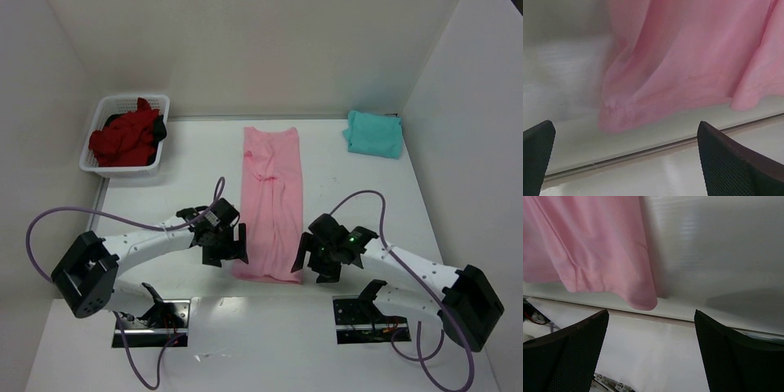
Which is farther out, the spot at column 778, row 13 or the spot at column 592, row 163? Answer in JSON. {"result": "spot at column 592, row 163"}
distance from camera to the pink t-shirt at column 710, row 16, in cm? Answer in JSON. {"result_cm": 16.7}
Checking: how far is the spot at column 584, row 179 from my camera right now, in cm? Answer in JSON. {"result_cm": 22.6}
